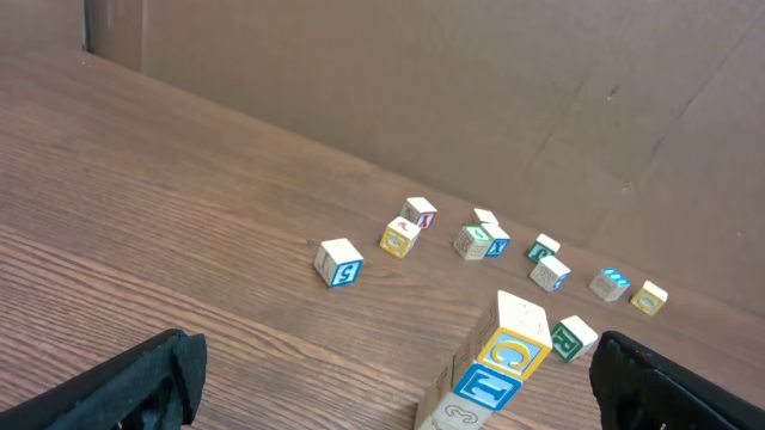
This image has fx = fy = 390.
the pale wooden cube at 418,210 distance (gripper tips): 15 inches
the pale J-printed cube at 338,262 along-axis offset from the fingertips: 8 inches
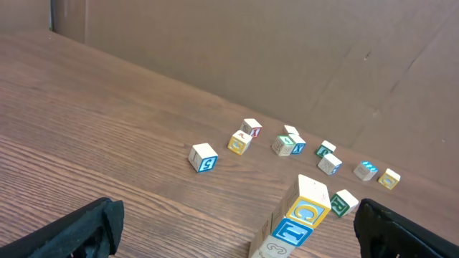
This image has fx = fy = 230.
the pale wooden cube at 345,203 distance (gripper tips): 14 inches
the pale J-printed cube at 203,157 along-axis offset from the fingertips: 8 inches
